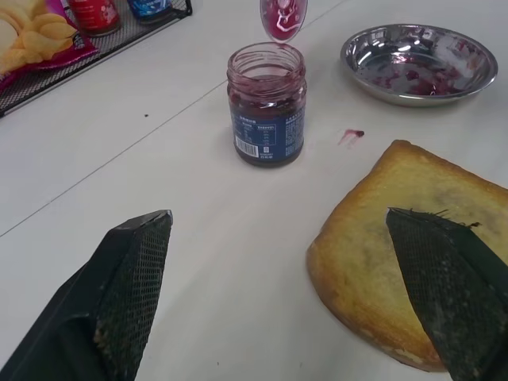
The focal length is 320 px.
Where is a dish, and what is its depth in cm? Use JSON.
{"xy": [421, 63], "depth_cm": 33.2}
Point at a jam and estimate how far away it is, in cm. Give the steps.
Pixel: (267, 118)
Edges: (267, 42), (267, 166)
Apparent size = 166 - 42 = 124 px
True size ≈ 8.9 cm
Distance = focal length * true size / apparent size = 320 * 8.9 / 124 = 23.0 cm
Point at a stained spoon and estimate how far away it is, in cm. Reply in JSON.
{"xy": [282, 16], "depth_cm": 20.9}
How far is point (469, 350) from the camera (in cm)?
6.4
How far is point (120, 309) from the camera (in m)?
0.064
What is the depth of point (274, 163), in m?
0.245
